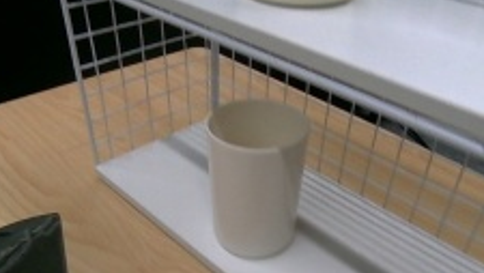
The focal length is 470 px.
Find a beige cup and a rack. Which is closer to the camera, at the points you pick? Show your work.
Beige cup: pixel (257, 127), depth: about 35.5 cm
Rack: pixel (463, 91), depth: about 18.5 cm
Comparison: 18.5 < 35.5
Closer: rack
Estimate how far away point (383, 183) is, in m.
0.46
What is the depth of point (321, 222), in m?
0.39
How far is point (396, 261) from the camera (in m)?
0.36
